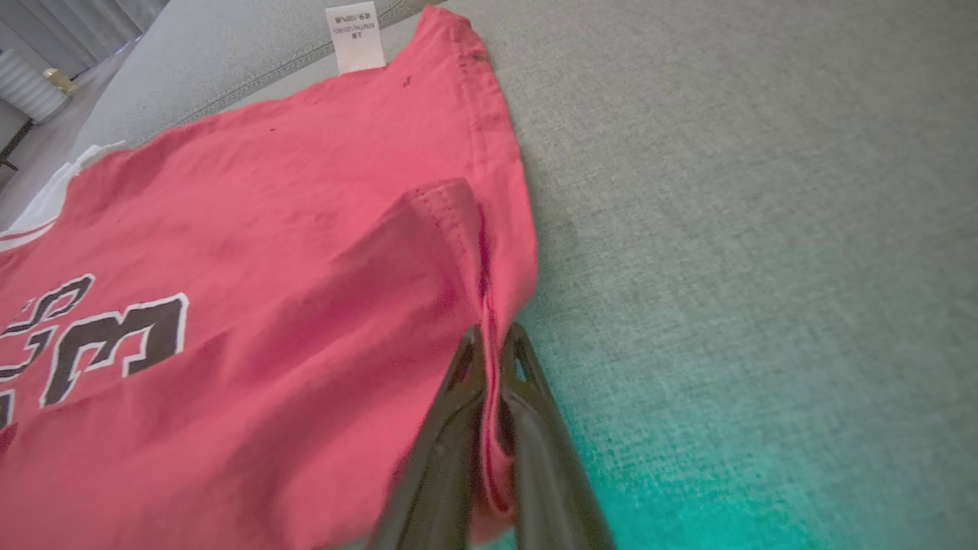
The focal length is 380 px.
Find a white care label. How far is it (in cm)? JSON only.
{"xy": [356, 36], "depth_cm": 19.6}
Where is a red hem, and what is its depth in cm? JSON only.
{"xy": [489, 335], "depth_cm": 9.4}
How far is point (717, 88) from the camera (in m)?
0.133
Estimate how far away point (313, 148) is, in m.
0.173
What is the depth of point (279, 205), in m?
0.158
